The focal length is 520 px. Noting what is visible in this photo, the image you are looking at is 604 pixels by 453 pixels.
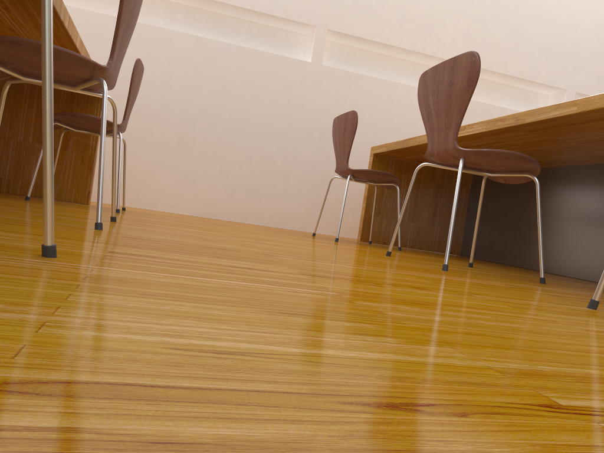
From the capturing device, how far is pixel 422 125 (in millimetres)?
4003

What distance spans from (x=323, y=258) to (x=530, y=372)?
958 millimetres

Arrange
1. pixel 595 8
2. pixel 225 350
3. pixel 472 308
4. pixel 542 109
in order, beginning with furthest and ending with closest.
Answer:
pixel 595 8, pixel 542 109, pixel 472 308, pixel 225 350

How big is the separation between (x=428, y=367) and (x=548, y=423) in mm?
98

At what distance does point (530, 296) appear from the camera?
1.12 m

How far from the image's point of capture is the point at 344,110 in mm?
3830

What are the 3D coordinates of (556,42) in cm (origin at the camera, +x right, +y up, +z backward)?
(208, 150, -428)

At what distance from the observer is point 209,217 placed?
142 inches

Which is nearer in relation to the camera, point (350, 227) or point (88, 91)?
point (88, 91)

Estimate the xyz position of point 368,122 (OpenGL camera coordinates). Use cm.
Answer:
(49, 77, -388)

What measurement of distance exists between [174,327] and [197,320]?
37 millimetres

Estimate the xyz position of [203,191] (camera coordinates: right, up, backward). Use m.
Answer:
(-0.68, 0.24, -3.60)

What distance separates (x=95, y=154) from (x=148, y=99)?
91 cm

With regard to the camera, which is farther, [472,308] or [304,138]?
[304,138]

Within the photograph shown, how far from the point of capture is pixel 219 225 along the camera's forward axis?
8.56ft

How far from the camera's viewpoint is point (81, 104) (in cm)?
266

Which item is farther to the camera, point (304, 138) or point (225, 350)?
point (304, 138)

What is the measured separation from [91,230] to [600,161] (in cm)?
227

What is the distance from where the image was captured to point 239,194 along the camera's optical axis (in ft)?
12.0

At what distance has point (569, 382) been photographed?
0.40m

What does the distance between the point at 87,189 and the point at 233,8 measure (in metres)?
1.75

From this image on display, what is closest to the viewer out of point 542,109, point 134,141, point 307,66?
point 542,109

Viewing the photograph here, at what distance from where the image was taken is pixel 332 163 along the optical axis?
3829 millimetres
